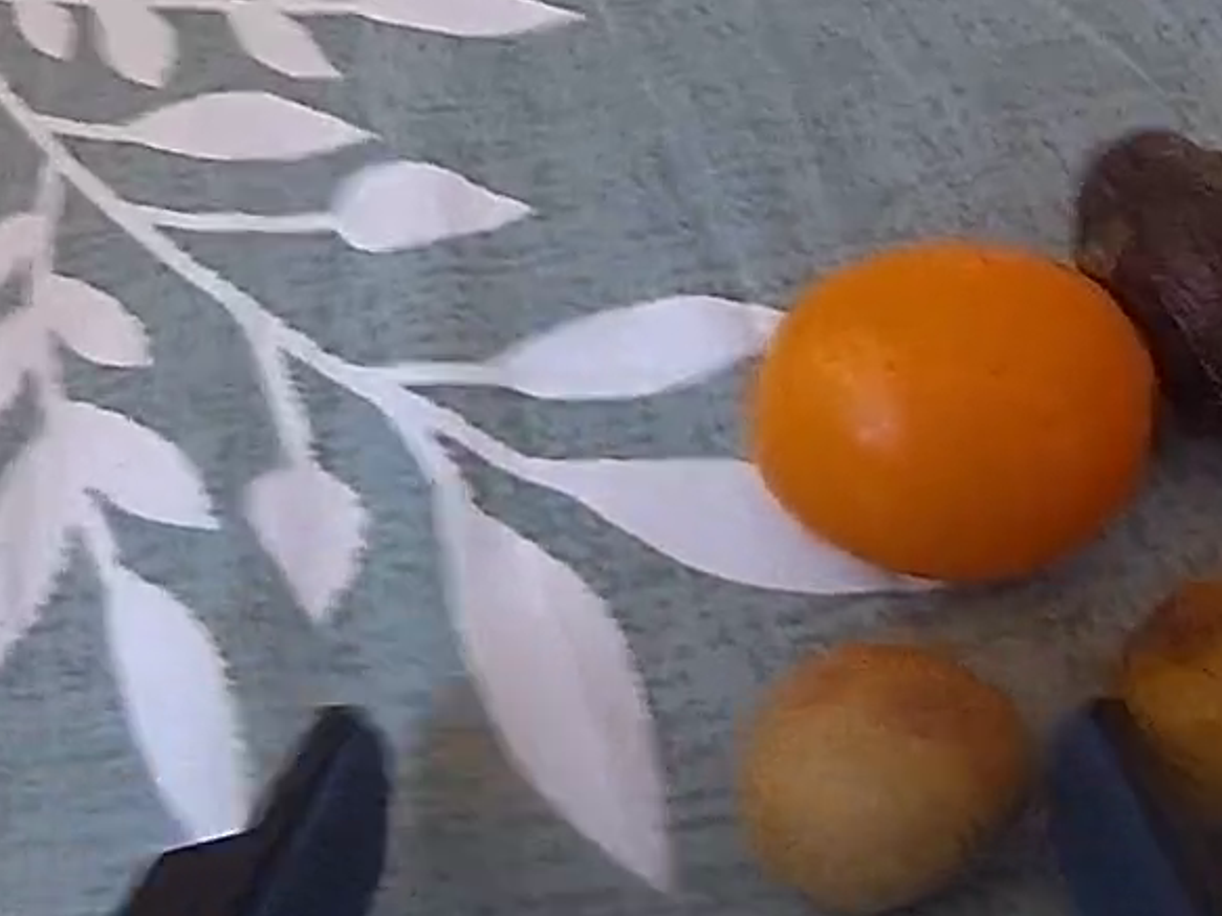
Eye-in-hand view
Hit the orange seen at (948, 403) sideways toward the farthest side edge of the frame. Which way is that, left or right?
left

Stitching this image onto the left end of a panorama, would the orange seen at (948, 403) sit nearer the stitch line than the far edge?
yes

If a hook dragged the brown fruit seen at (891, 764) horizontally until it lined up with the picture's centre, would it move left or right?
left

